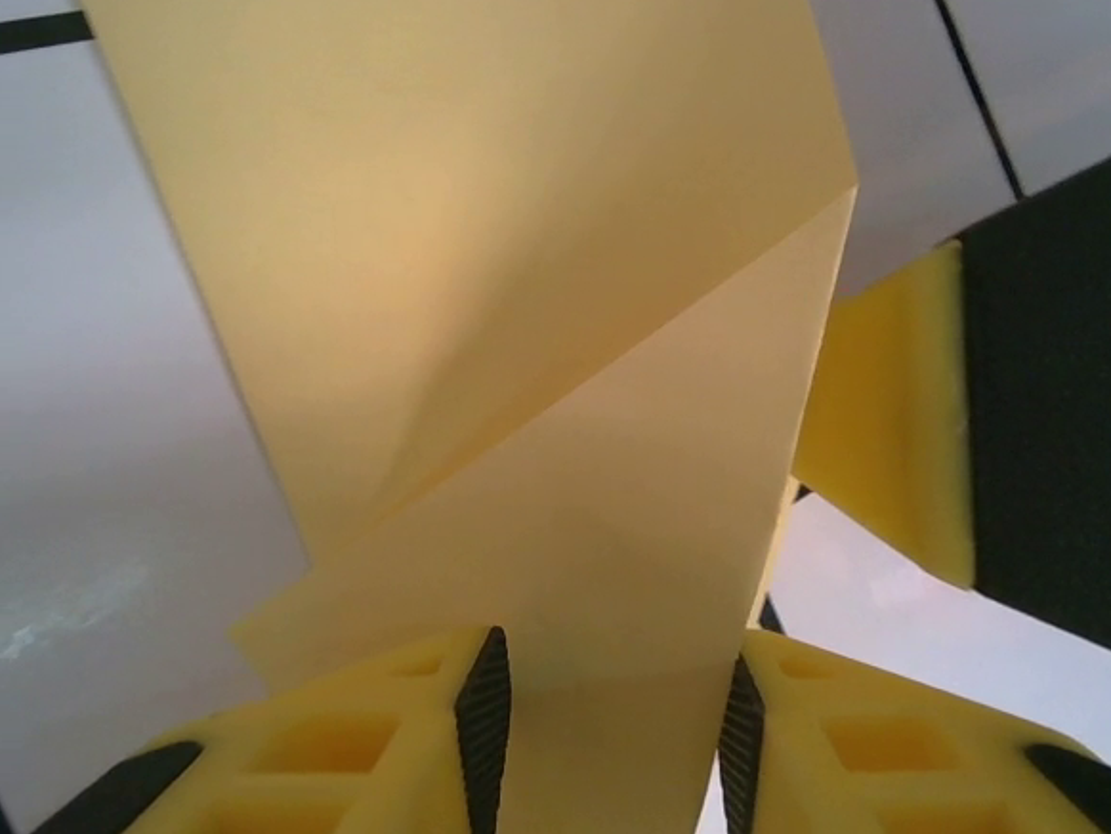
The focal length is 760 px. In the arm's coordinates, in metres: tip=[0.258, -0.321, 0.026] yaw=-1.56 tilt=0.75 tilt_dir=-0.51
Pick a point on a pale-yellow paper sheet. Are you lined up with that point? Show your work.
Pale-yellow paper sheet: pixel (510, 187)
Going straight down, the gripper lands at: (612, 663)
Offset right in the image ≈ -0.011 m
Offset up in the image ≈ 0.066 m
Image right, in the arm's axes = (cos(yaw), sin(yaw)) = (cos(-1.56), sin(-1.56)) = (0.011, -1.000)
Image up, in the arm's axes = (-sin(yaw), cos(yaw)) = (1.000, 0.011)
Move = offset right × image right + offset up × image up = -0.011 × (0.011, -1.000) + 0.066 × (1.000, 0.011) = (0.066, 0.012) m
Goal = tip + move = (0.258, -0.321) + (0.066, 0.012) = (0.324, -0.309) m
Distance to move = √(0.066² + 0.012²) = 0.067 m
Lined up (within 0.02 m)? 0.067 ≥ 0.02, so no
